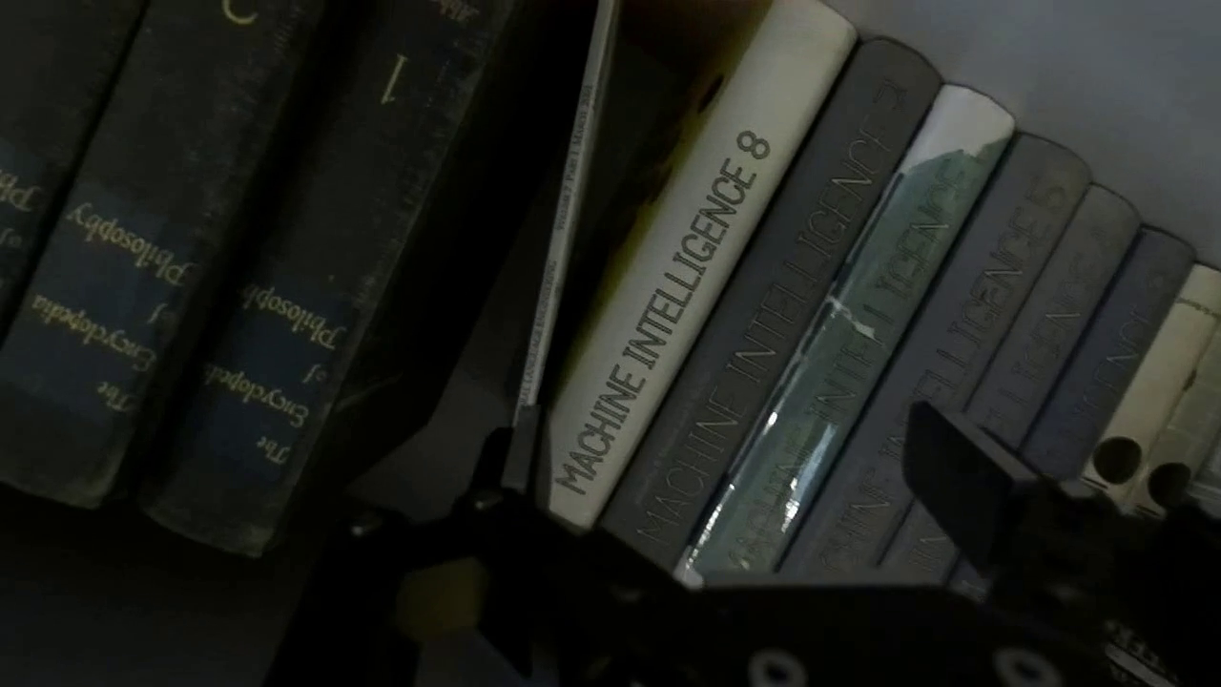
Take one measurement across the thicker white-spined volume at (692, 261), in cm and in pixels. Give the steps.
Real size ≈ 4.4 cm
Edges: (640, 233), (727, 280)
Size in pixels = √((727 - 640)² + (280 - 233)²) = 99 px
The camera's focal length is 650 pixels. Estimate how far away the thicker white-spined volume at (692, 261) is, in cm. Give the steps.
Depth = focal length · real size / size in pixels = 650 · 4.4 / 99 = 28.9 cm
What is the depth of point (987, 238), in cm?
28.9
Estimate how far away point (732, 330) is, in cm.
28.6
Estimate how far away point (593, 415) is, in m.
0.290
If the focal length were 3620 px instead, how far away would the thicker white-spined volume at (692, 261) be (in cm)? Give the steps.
Depth = focal length · real size / size in pixels = 3620 · 4.4 / 99 = 160.9 cm
